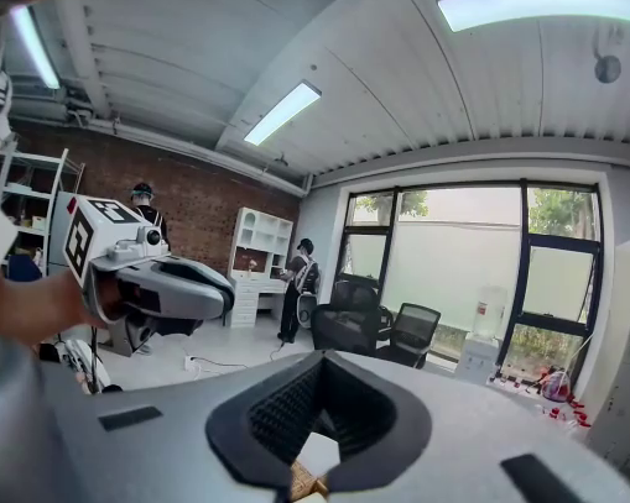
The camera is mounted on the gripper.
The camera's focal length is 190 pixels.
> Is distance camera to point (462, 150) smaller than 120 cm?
no
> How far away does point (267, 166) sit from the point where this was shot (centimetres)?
The camera is 330.1 cm from point (267, 166).
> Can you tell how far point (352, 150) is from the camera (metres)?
Estimated at 2.524 m.
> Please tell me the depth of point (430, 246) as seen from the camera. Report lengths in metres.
I'd estimate 2.258 m.
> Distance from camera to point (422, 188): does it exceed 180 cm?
yes
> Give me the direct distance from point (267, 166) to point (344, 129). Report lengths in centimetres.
It comes to 173.7 cm.
